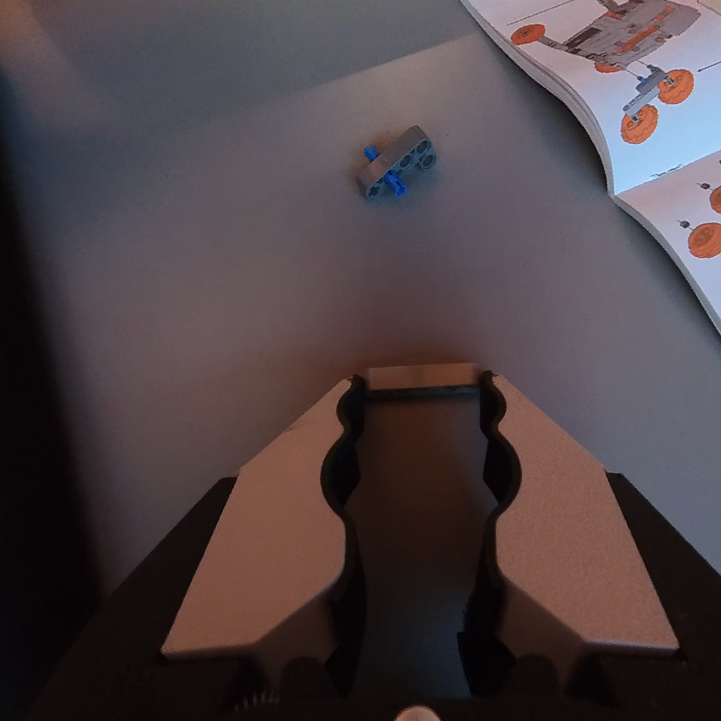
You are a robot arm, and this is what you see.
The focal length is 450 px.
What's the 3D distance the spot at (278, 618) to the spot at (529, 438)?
about 2.6 inches
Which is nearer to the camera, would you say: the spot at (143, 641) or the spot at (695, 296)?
the spot at (143, 641)
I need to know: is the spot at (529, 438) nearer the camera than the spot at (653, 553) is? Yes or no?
no
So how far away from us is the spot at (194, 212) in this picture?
about 7.8 inches
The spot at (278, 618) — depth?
about 2.5 inches
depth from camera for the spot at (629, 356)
about 5.7 inches
